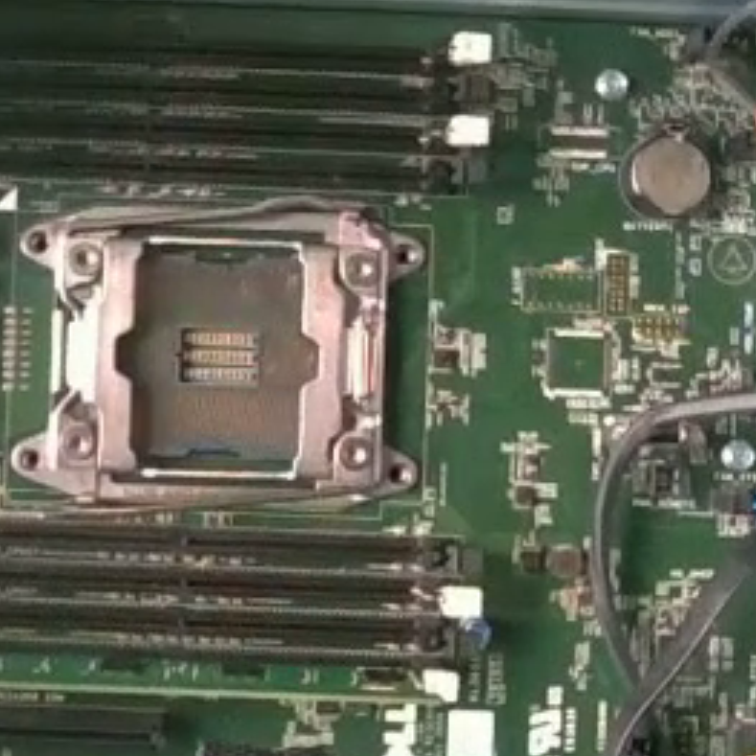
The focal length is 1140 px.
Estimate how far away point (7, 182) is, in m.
0.294
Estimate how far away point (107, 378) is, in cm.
28.4
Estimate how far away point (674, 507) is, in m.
0.289
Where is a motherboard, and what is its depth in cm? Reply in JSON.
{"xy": [150, 372], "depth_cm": 28.9}
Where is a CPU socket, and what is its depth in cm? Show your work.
Pixel: (214, 332)
Opposite edges: (53, 353), (383, 353)
Span in the image = 383 - 53 = 330 px
Physical span ≈ 8.4 cm
Depth = focal length · physical span / span in the image = 1140 · 8.4 / 330 = 29.0 cm
